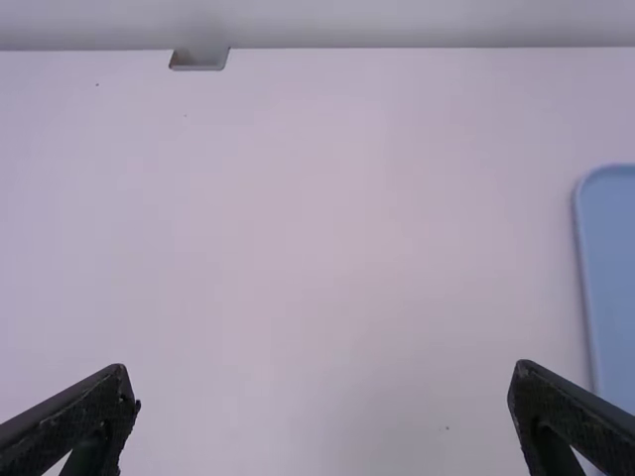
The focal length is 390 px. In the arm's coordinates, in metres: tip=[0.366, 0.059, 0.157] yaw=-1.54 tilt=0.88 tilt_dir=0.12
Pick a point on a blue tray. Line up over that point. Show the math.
Blue tray: pixel (605, 195)
Where the gripper would land: (355, 405)
Offset right in the image ≈ 0.205 m
Offset up in the image ≈ 0.149 m
Image right, in the arm's axes = (cos(yaw), sin(yaw)) = (cos(-1.54), sin(-1.54)) = (0.031, -1.000)
Image up, in the arm's axes = (-sin(yaw), cos(yaw)) = (1.000, 0.031)
Move = offset right * image right + offset up * image up = 0.205 * (0.031, -1.000) + 0.149 * (1.000, 0.031) = (0.155, -0.200) m
Goal = tip + move = (0.366, 0.059) + (0.155, -0.200) = (0.521, -0.141) m
Distance to move = sqrt(0.155^2 + (-0.200)^2) = 0.253 m
Lined up before moving (within 0.02 m)? 0.253 >= 0.02, so no
